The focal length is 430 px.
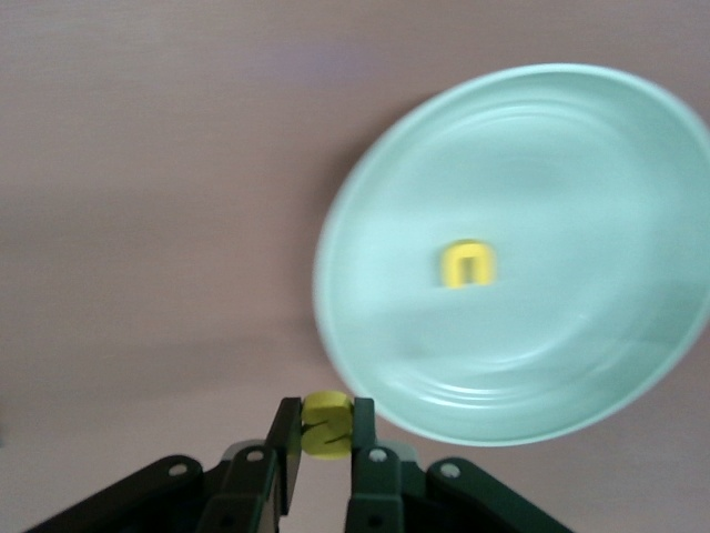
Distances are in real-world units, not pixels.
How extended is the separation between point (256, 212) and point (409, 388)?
128 mm

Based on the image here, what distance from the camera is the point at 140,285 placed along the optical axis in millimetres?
225

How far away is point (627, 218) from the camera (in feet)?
0.70

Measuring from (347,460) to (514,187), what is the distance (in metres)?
0.20

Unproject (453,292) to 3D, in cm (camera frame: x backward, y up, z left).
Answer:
(-22.8, -1.3, -5.1)

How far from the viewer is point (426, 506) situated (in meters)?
0.11

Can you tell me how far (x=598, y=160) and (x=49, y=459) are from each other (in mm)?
359

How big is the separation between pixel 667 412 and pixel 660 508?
0.09 meters

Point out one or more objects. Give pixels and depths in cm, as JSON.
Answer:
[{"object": "green plate", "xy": [577, 368], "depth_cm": 24.5}, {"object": "small yellow letter", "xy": [327, 424], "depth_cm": 14.7}]

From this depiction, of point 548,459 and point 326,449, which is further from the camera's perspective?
point 548,459

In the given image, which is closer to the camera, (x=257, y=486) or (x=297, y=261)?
(x=257, y=486)

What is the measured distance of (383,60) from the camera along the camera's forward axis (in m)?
0.19

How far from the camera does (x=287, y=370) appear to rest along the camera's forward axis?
24.9 cm

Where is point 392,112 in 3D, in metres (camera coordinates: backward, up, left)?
(-0.196, 0.071, -0.016)

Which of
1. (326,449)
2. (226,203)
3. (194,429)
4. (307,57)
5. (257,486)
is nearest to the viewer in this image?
(257,486)

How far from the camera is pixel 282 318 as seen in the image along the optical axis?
23.5cm

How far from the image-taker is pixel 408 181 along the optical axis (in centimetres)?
20.4

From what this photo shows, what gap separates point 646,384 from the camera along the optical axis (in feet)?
0.75
